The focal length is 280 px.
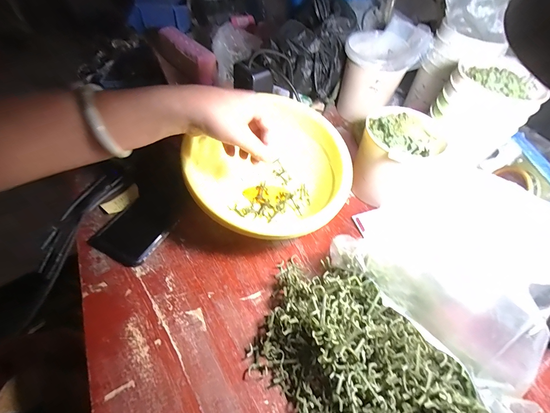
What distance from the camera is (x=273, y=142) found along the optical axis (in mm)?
451

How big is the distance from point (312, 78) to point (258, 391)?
21.05 inches

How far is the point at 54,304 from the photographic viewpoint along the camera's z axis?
80.4 centimetres

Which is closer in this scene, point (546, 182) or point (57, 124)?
point (57, 124)

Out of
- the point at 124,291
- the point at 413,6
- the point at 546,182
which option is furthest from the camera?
the point at 413,6

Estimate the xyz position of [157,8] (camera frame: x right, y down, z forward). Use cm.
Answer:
(-32.0, -53.9, 75.3)

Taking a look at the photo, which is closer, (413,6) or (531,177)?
(531,177)

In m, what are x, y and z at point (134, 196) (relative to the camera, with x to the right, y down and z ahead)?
(-0.220, -0.016, 0.433)

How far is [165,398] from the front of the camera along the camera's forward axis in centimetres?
28.5

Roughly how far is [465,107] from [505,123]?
0.179 feet

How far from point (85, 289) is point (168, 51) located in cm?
57.7

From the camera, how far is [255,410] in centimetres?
28.7

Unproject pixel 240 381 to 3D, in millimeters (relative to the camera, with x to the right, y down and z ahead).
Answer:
(-38, 189, 299)

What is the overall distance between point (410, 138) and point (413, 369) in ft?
0.91

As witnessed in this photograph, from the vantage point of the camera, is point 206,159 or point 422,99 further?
point 422,99

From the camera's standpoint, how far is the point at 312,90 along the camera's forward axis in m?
0.58

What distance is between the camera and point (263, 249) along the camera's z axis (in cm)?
40.1

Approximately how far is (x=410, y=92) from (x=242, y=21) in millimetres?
533

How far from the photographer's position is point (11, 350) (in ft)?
2.37

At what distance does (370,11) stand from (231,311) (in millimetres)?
719

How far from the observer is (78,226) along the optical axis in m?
0.39

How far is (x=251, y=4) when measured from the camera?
0.80 m

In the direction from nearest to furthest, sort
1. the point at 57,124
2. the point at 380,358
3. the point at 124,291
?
the point at 57,124, the point at 380,358, the point at 124,291
